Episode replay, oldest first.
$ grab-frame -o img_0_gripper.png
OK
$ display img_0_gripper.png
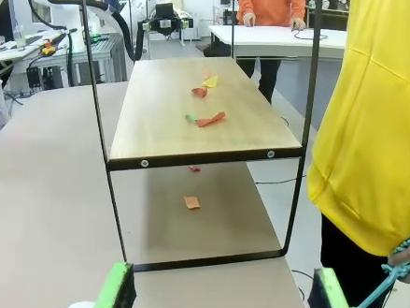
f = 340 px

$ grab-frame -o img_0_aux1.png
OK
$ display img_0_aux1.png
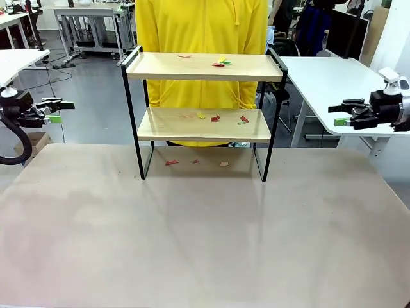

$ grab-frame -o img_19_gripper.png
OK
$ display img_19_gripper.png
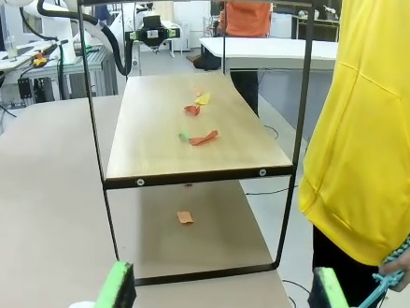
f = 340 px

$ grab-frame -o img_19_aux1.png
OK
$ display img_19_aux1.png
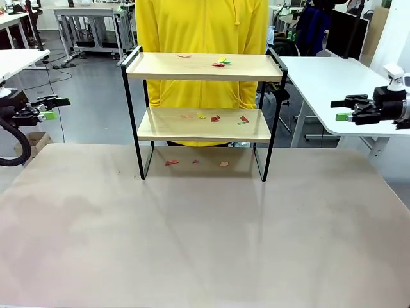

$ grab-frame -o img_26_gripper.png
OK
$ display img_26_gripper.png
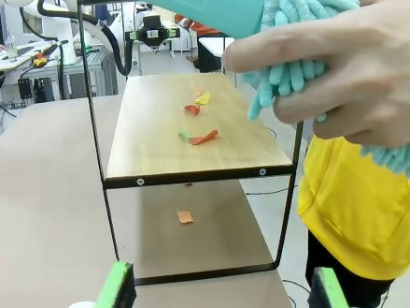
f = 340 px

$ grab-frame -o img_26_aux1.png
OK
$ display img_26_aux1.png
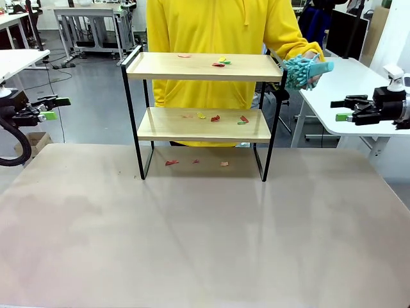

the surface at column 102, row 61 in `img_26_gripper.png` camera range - 237.6 cm
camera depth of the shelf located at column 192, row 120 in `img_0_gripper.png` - 40.3 cm
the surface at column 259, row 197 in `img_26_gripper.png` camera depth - 200.9 cm
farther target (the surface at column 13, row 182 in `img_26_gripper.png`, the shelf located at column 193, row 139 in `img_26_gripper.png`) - the surface at column 13, row 182 in `img_26_gripper.png`
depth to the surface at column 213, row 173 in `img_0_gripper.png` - 59.6 cm
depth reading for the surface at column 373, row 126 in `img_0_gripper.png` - 52.5 cm
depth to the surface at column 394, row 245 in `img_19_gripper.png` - 53.7 cm
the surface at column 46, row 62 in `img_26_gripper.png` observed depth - 224.5 cm
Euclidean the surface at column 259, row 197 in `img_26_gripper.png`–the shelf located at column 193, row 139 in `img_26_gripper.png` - 166.4 cm
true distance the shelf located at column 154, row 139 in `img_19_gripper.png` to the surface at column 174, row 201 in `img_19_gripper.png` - 18.7 cm
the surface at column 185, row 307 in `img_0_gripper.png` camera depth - 35.4 cm
